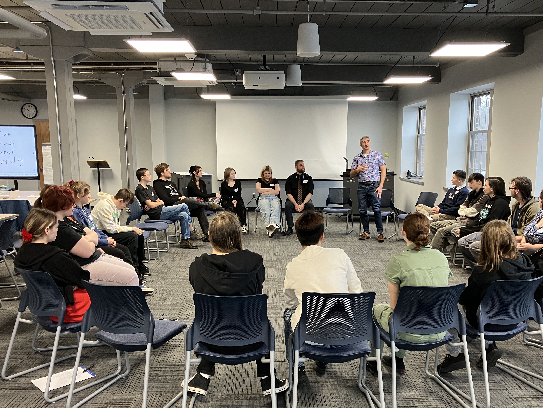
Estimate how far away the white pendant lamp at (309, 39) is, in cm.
514.5
